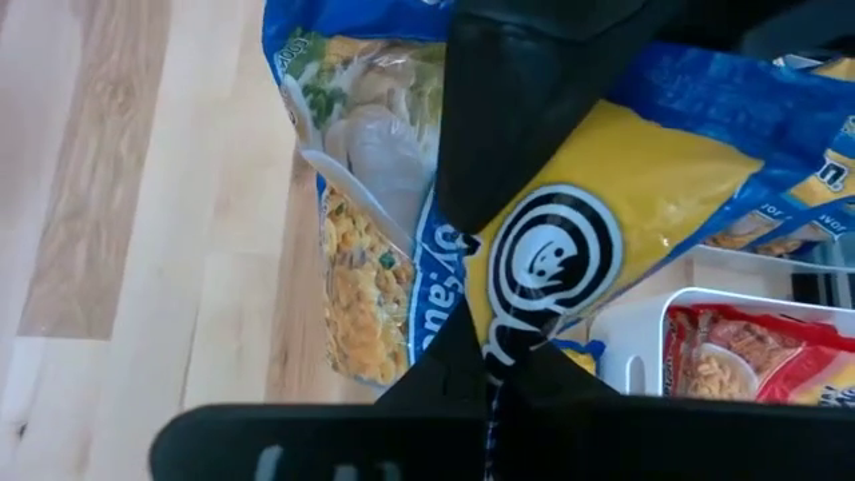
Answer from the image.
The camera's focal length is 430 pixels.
If pixels are streamed from the bottom row upward, does the round logo arrive after the packet seen at (764, 358)?
A: no
B: yes
=> B
A horizontal scan of the image sees the packet seen at (764, 358) before the round logo. At which edge, left or right, does the scan finish?
A: right
B: left
=> B
In a NumPy image array indexed as img[row, col] with row 0 at the top, is the row index of the packet seen at (764, 358) smaller than that of the round logo?
A: no
B: yes
=> A
After swapping the positions of the round logo and the packet seen at (764, 358) in an editor, which side of the round logo is the packet seen at (764, 358) on, left or right?
A: right
B: left
=> B
Suppose the round logo and the packet seen at (764, 358) traded spots. Would the round logo then be farther from the camera than the packet seen at (764, 358)?
A: no
B: yes
=> B
By the rule that equal-sized things look smaller with distance, which of two equal-sized objects at these positions would seem largest, the packet seen at (764, 358) or the round logo?
A: the round logo
B: the packet
=> A
